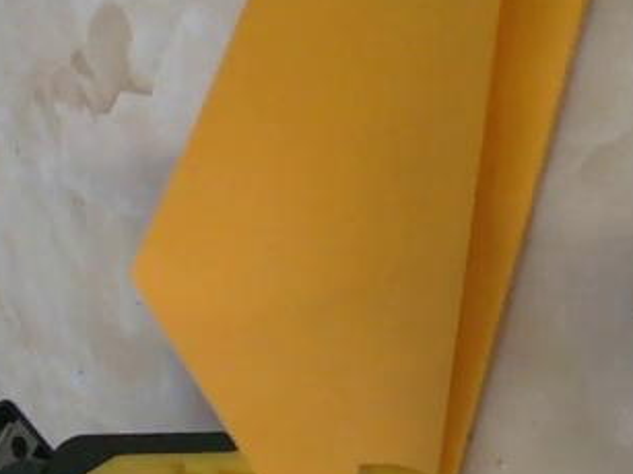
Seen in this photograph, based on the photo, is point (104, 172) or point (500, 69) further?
point (104, 172)

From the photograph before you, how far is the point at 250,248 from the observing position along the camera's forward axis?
0.370 feet

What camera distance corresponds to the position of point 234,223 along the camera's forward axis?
111mm

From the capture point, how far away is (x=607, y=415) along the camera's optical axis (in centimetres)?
12.2

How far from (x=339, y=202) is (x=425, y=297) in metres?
0.020

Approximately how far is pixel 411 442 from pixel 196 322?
0.040 meters

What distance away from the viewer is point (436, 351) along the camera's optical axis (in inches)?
4.80

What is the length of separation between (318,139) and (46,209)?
19.5 centimetres

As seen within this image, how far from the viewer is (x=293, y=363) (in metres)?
0.122

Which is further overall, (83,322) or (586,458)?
(83,322)

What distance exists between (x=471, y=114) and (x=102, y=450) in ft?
0.358

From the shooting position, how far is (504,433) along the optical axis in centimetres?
13.9

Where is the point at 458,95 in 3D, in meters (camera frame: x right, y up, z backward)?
(0.018, 0.018, -0.103)

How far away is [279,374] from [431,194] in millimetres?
36

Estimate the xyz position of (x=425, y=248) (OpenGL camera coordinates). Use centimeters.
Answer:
(1.5, -0.1, -11.4)

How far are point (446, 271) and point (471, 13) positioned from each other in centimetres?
3.6

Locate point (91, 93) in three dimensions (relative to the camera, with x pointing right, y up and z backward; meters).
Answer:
(-0.064, 0.041, -0.227)

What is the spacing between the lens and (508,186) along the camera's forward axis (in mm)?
119

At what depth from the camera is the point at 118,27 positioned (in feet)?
0.669

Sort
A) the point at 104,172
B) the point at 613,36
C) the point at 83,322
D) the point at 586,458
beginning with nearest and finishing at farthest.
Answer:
the point at 613,36
the point at 586,458
the point at 104,172
the point at 83,322

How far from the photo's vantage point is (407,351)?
0.399ft

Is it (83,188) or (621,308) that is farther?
(83,188)

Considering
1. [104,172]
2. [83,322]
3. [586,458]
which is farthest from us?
[83,322]
